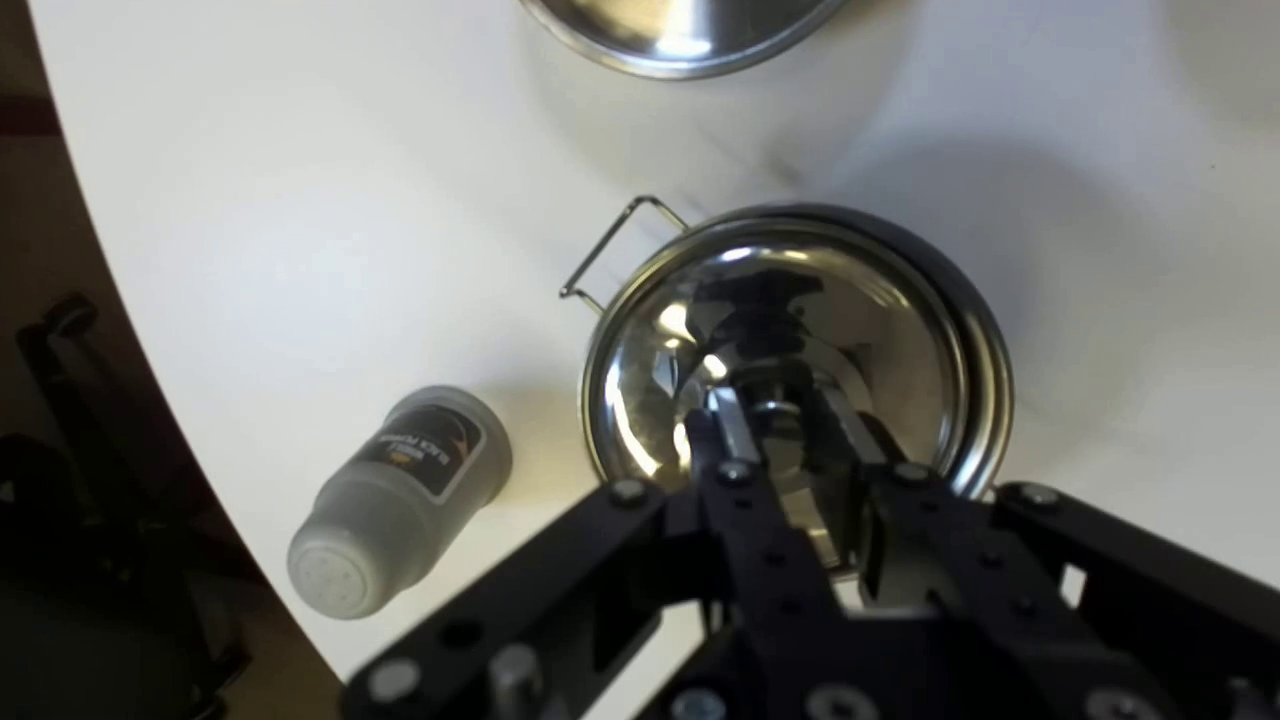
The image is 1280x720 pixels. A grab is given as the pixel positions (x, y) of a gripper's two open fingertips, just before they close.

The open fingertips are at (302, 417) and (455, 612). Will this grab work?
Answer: Yes

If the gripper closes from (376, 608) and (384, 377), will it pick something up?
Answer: Yes

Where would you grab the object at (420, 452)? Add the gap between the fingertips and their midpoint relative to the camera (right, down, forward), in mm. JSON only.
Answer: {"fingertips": [[381, 390], [405, 607]], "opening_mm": 73, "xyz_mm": [-72, 42, 213]}

